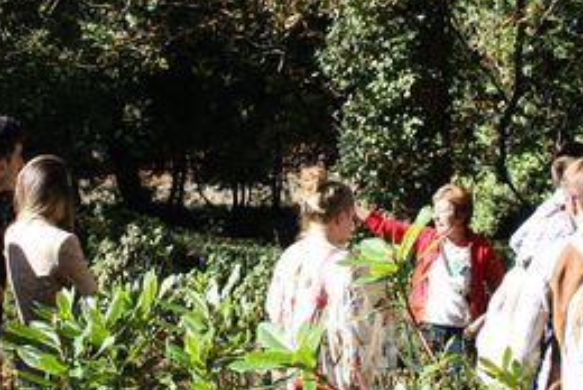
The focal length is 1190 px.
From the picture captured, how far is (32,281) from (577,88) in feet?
42.3

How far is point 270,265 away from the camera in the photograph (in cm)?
1116

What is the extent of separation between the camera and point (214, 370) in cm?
237

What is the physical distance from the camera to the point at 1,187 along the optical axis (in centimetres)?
436

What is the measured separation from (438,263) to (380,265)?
4.48 metres

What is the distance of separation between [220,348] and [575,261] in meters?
1.74

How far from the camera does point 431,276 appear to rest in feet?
21.9

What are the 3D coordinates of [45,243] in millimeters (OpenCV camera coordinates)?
(-916, 179, 4451)

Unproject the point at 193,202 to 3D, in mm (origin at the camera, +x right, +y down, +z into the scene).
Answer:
(-2281, 177, 27838)

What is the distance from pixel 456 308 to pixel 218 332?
4.27m

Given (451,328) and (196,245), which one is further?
(196,245)

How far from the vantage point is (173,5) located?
491 inches

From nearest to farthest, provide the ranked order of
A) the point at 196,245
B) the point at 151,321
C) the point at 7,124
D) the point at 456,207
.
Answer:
the point at 151,321 < the point at 7,124 < the point at 456,207 < the point at 196,245

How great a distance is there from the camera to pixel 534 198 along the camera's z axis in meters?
17.3

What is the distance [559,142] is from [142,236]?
6.01m

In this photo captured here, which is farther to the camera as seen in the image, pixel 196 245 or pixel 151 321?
pixel 196 245

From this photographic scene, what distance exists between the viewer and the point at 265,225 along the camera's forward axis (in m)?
26.2

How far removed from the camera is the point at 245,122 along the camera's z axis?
949 inches

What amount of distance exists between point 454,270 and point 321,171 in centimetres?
156

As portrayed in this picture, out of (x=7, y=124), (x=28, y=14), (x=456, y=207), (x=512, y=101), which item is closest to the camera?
(x=7, y=124)

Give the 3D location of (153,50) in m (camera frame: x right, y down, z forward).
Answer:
(-1.31, -1.38, 11.25)

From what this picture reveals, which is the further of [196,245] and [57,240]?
[196,245]

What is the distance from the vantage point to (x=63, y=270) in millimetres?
4441
